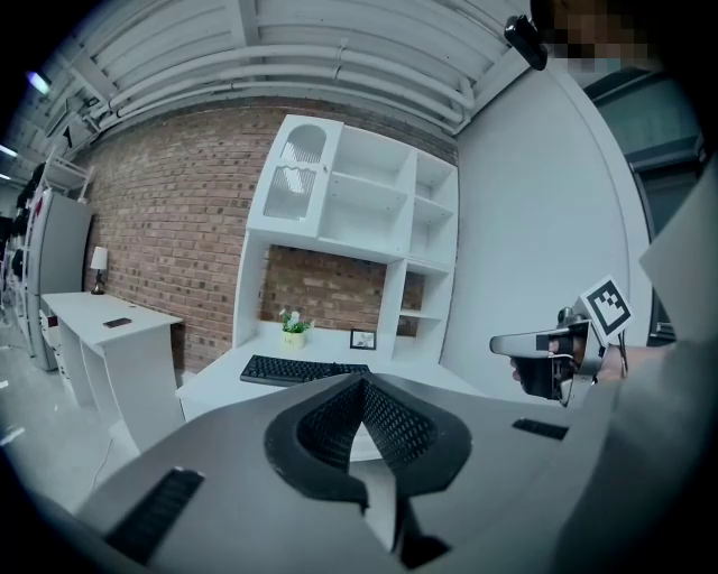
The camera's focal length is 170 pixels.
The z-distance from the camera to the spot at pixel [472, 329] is 98.1 centimeters.
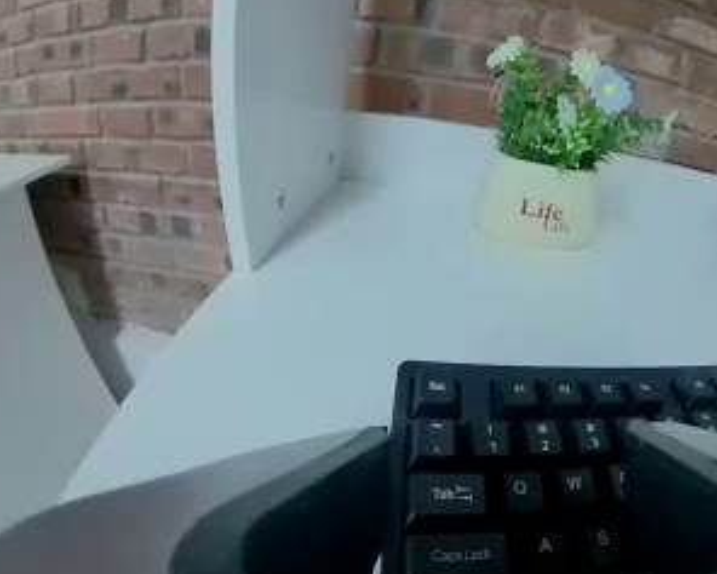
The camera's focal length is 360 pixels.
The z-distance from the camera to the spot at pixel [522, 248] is 30.6 centimeters.
